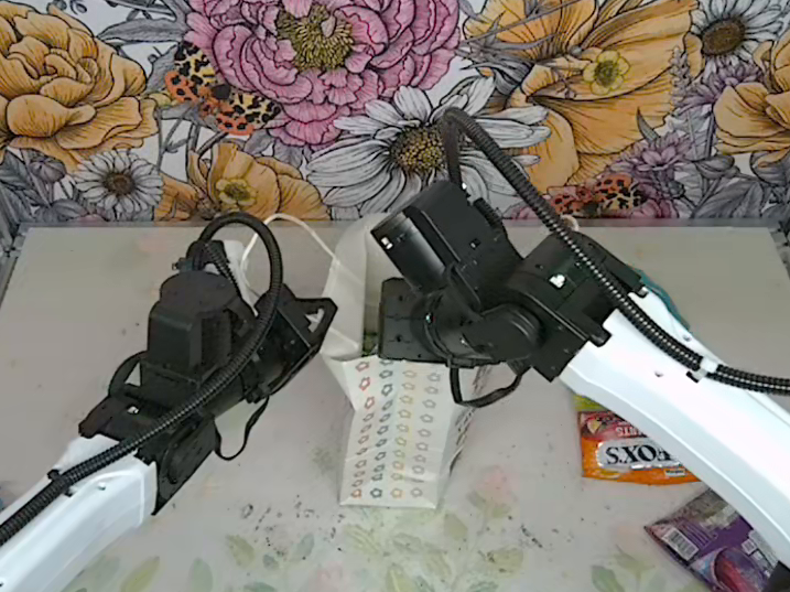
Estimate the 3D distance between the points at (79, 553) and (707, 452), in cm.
38.8
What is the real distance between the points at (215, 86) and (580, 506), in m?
0.693
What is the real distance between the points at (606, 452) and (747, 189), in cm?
52.0
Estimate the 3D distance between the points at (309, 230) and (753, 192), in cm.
77.5
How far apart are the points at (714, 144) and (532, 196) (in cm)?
80.7
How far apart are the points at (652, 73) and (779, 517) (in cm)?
76.3
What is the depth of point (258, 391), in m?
0.707
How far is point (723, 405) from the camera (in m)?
0.478
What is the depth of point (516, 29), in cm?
103.4
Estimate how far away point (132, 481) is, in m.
0.566
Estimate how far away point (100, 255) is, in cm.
125.1
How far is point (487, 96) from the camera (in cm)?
110.8
